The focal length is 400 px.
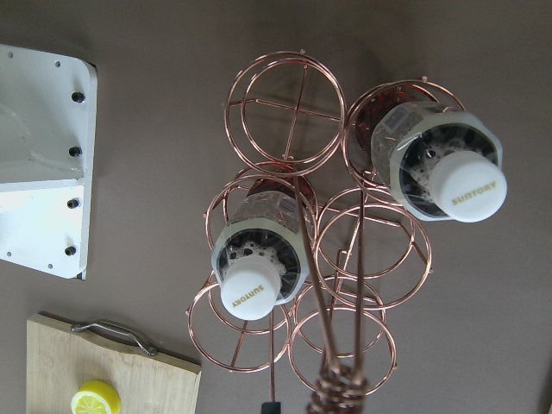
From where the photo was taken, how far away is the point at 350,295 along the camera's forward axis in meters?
0.426

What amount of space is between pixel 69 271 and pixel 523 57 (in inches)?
21.17

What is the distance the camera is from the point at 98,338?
0.521 m

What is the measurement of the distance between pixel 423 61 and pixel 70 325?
52.5 centimetres

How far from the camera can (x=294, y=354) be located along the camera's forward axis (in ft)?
1.544

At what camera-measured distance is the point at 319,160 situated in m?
0.408

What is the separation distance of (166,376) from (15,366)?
0.246 meters

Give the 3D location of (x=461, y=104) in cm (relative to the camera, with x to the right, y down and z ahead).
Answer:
(17.0, -9.6, 36.8)

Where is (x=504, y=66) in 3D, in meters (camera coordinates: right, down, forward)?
(0.204, -0.127, 0.356)

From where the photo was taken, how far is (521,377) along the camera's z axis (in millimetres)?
421

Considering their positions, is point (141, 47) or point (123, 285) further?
point (123, 285)

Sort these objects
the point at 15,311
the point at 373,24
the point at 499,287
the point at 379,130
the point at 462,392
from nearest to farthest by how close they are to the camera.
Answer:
the point at 379,130
the point at 373,24
the point at 499,287
the point at 462,392
the point at 15,311

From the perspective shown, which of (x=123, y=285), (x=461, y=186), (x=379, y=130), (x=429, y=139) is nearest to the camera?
(x=461, y=186)

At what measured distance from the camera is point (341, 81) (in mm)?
387

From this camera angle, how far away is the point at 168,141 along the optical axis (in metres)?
0.439

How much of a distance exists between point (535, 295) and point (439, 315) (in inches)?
3.66

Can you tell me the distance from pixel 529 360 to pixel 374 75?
0.333 metres

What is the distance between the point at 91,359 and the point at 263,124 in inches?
14.90

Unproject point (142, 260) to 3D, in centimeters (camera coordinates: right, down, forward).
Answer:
(-16.1, 6.1, 48.3)

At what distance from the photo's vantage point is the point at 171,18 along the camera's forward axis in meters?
0.406

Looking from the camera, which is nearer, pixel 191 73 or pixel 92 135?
pixel 191 73

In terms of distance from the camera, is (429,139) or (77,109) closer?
(429,139)

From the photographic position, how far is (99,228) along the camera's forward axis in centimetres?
48.5
